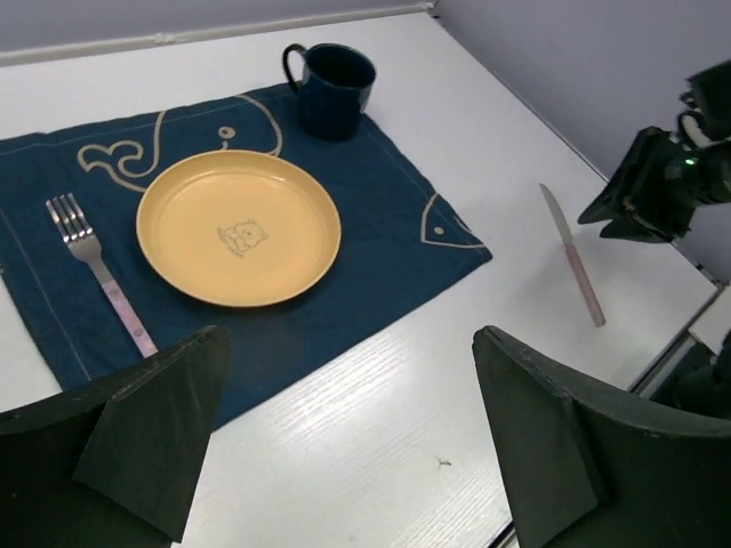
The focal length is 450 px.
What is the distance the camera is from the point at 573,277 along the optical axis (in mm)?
578

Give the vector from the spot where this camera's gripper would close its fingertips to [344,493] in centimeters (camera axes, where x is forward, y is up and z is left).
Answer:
(21.8, -16.0, 1.4)

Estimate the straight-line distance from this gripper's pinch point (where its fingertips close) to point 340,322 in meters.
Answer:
0.300

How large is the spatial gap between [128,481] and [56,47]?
0.654 meters

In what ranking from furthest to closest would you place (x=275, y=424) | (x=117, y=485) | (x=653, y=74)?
(x=653, y=74) > (x=275, y=424) > (x=117, y=485)

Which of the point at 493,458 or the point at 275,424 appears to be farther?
the point at 493,458

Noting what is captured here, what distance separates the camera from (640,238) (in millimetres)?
497

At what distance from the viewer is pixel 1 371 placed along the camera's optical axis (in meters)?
0.343

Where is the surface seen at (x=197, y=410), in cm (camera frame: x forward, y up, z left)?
(12.1, -3.5, 4.7)

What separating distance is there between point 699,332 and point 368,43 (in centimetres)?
65.3

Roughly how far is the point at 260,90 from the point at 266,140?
9.5 centimetres

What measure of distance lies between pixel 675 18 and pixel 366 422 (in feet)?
2.249

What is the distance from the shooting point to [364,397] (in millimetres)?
416

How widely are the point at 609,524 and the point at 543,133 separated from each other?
2.520 ft

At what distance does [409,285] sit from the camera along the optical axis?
495mm

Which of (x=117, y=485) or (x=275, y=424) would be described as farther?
(x=275, y=424)

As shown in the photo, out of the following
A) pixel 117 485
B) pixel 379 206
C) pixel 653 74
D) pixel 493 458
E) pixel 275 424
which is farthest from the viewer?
pixel 653 74

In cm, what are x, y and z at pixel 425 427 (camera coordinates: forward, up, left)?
(41.7, -13.7, -5.3)

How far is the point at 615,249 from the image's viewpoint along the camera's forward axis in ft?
2.071

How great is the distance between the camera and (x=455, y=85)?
739 millimetres

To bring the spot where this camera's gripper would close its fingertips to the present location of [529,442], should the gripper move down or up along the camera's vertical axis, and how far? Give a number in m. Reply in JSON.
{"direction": "down", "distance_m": 0.019}

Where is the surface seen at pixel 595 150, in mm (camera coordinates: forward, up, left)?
(762, 225, -390)

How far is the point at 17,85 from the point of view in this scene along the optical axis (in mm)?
495

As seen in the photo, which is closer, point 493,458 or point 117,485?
point 117,485

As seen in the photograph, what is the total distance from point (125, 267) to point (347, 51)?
14.60 inches

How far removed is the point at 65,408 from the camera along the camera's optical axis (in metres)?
0.079

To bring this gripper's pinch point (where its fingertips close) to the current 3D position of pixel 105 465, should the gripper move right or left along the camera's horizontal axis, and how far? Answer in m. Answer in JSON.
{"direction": "left", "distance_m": 0.042}
